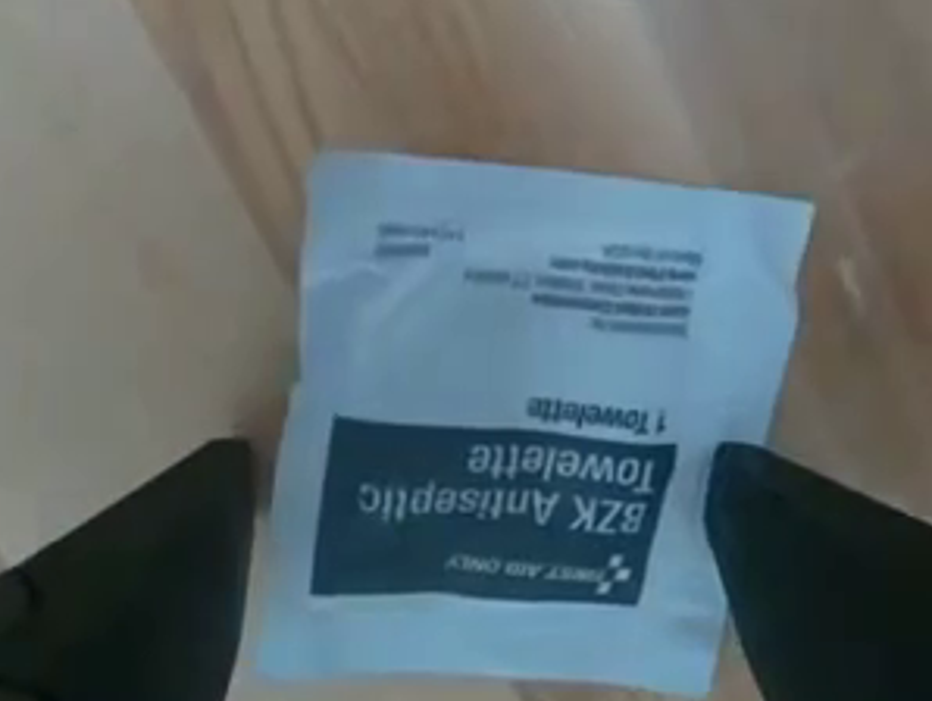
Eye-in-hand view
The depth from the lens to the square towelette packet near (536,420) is 10.3 centimetres.
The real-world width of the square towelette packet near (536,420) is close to 4.3 centimetres.
